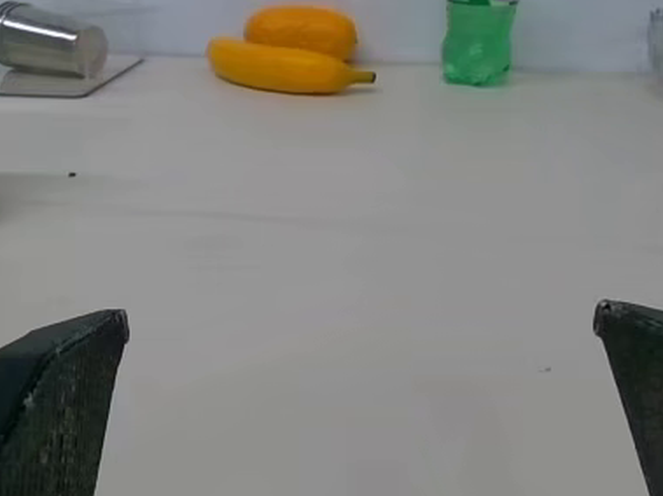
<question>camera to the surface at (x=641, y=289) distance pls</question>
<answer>0.29 m</answer>
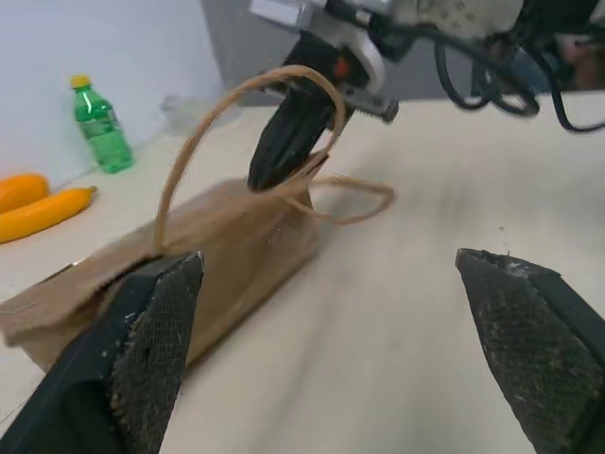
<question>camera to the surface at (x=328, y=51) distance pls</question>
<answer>0.22 m</answer>
